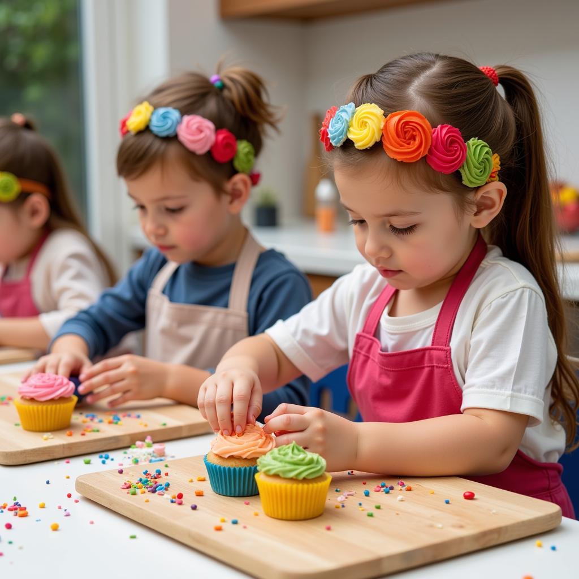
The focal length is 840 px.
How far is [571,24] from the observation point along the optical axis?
2.59m

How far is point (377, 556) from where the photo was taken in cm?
74

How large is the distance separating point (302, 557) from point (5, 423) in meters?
0.65

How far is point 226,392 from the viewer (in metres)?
1.05

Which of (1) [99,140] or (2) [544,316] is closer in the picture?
(2) [544,316]

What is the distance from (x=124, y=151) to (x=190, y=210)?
0.17 meters

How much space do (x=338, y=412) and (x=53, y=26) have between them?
81.4 inches

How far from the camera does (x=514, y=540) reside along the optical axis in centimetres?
84

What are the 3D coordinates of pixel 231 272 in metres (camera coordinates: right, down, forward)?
(-0.12, -0.03, 1.69)

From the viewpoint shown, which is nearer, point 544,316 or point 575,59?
point 544,316

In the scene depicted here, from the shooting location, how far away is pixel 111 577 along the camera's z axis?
2.45 feet

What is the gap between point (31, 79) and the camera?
3221 millimetres

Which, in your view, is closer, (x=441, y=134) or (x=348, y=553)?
(x=348, y=553)

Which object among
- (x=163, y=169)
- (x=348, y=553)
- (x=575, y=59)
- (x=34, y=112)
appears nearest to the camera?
(x=348, y=553)

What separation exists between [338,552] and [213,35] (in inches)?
106

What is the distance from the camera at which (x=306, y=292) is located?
1.63m

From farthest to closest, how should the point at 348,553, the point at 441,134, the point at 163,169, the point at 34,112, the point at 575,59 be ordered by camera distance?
the point at 34,112 > the point at 575,59 > the point at 163,169 > the point at 441,134 > the point at 348,553

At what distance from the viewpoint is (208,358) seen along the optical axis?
5.51ft

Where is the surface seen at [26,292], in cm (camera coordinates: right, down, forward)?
(-66, 1, 213)

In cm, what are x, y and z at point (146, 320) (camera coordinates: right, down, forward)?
(-31, 7, 185)

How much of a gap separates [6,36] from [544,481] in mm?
2696

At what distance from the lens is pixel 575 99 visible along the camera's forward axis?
2596 millimetres

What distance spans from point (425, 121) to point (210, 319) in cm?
76
